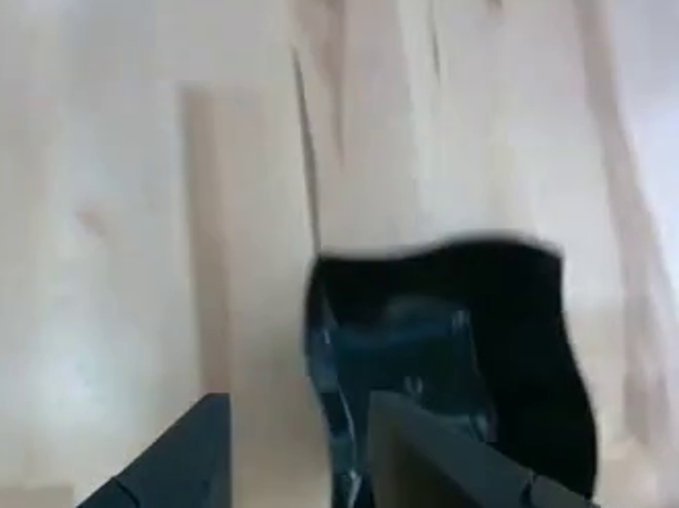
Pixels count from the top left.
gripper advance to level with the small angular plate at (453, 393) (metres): 0.10
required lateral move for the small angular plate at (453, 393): right
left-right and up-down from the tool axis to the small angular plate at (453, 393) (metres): right 0.06, down 0.05
